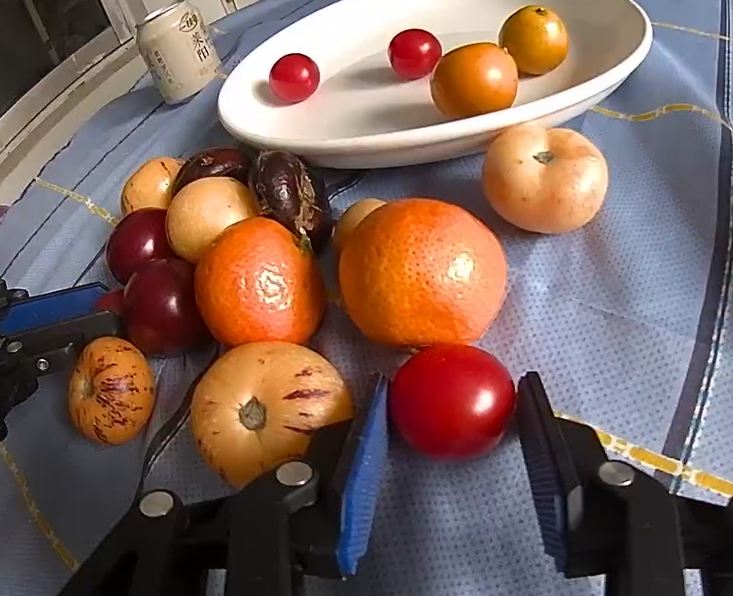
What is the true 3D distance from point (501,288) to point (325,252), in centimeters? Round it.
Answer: 8cm
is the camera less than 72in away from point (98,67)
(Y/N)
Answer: Y
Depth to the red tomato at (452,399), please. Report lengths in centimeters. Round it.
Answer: 11cm
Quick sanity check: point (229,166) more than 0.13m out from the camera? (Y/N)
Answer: Y
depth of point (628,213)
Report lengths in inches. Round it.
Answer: 6in
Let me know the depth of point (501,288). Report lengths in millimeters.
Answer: 120mm
